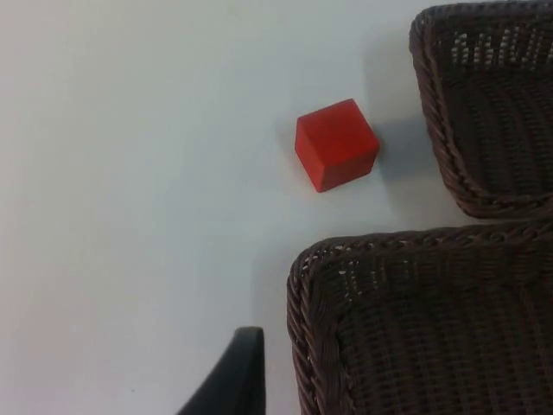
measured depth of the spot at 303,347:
330 mm
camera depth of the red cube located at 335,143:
409 mm
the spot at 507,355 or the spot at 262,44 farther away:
the spot at 262,44
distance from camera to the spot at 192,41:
506 mm
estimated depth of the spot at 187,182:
443 mm
